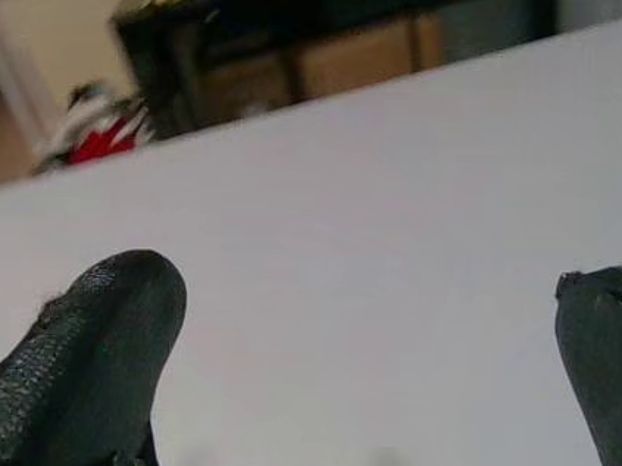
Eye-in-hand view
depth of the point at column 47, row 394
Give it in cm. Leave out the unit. 6.4
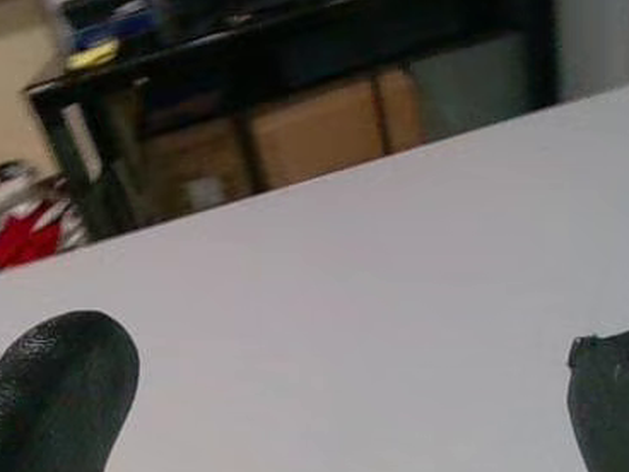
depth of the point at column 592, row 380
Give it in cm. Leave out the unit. 9.5
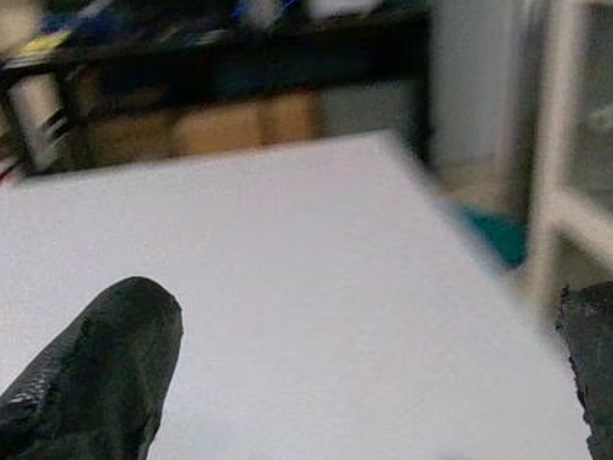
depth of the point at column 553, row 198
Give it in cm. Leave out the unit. 93.7
